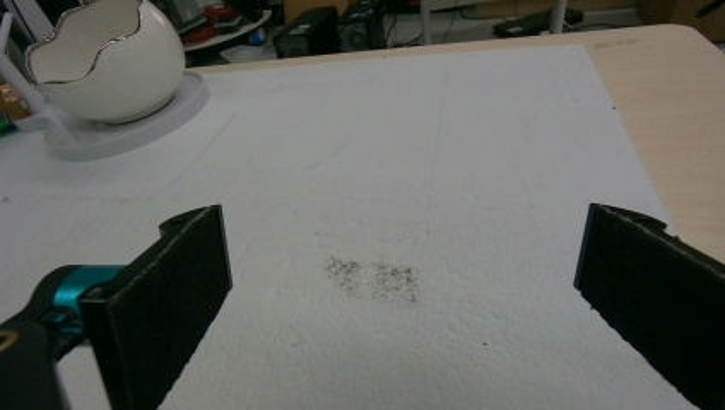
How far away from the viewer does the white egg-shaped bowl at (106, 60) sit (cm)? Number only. 31.1
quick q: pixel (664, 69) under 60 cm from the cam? Yes.
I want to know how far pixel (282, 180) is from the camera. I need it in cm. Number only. 27.3
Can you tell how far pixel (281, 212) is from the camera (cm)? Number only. 24.6
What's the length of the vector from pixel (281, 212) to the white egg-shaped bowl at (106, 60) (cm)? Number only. 21.5
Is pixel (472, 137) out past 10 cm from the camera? Yes.
